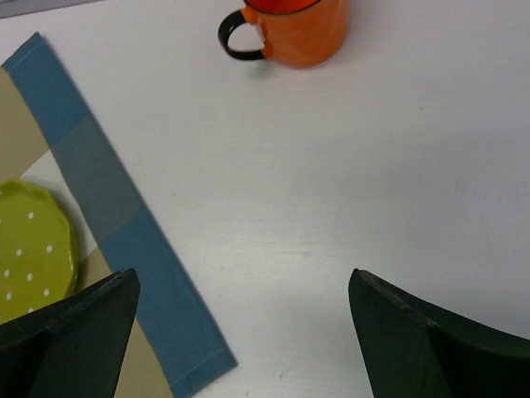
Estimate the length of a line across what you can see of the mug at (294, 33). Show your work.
True size ≈ 11.6 cm
Opposite edges: (218, 33), (345, 33)
Size in pixels = 345 − 218 = 127 px
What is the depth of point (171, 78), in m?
0.402
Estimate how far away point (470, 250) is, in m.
0.296
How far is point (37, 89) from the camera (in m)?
0.450
